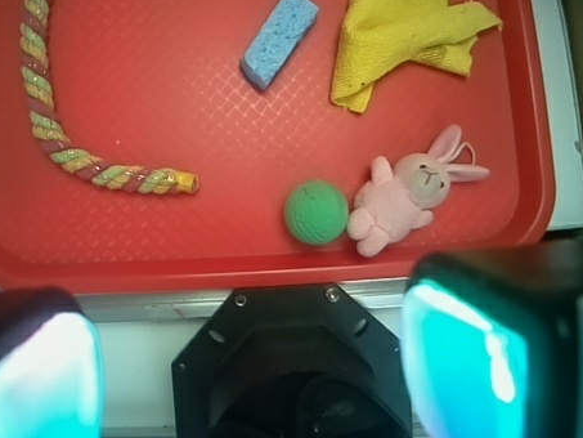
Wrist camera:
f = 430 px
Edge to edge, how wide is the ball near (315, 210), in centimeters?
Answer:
3.8 cm.
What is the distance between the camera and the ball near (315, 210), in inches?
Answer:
10.0 in.
